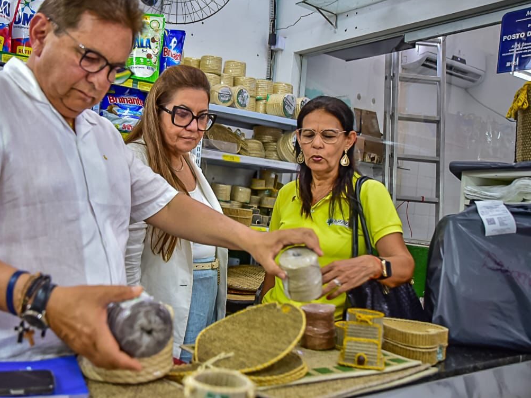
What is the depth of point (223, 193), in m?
3.908
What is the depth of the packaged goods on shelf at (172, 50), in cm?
330.1
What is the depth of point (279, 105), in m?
3.975
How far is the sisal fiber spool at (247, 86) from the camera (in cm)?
403.1
